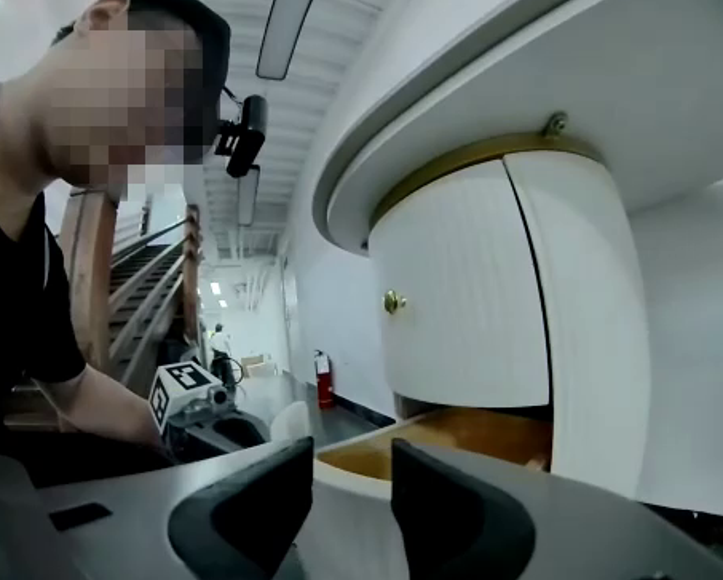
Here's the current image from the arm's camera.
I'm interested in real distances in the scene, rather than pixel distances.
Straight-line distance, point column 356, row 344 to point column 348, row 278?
0.48m

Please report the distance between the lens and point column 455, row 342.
0.22m

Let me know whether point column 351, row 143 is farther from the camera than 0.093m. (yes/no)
yes

